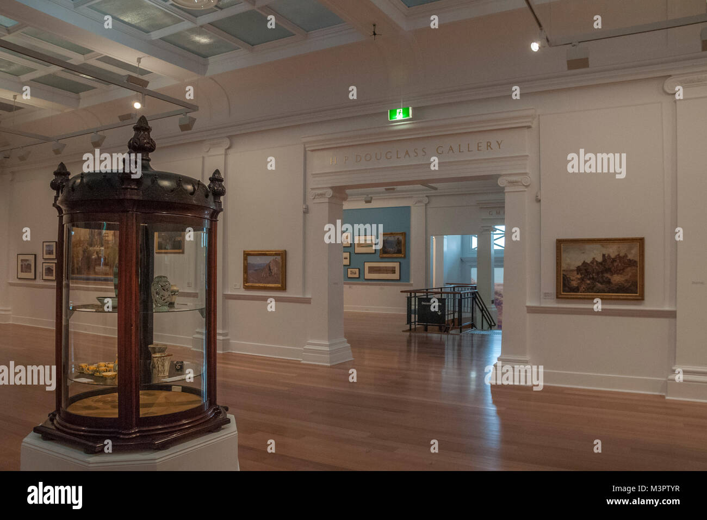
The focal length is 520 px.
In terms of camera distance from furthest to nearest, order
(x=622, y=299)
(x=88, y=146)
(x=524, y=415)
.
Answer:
(x=88, y=146), (x=622, y=299), (x=524, y=415)

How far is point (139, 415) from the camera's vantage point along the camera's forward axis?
11.0ft

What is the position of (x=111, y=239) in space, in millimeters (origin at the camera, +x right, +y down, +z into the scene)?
(-1569, -136, 3375)

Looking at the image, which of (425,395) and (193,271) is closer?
(193,271)

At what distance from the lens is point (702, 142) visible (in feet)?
22.9

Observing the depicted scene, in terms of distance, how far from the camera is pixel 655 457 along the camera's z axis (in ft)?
15.6

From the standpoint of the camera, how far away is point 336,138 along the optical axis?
948cm

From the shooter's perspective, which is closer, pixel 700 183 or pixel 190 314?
pixel 190 314

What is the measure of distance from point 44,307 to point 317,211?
9.70 meters

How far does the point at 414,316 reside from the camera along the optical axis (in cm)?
1519

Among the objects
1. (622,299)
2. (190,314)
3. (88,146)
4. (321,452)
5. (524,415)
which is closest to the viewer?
(190,314)

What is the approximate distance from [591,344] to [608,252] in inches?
53.2

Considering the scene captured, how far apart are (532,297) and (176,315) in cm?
595

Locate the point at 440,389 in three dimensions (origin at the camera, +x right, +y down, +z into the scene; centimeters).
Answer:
(126, 186, 750)

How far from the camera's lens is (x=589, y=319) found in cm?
763

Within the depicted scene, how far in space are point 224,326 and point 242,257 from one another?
150cm

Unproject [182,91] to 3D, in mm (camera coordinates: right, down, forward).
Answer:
(-3661, -3603, 11133)

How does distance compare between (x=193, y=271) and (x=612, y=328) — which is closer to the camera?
(x=193, y=271)

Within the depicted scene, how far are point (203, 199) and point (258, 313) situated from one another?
7.10 meters

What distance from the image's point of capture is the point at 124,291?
3311 mm

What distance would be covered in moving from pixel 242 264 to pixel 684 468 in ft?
27.4

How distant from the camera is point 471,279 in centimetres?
2498
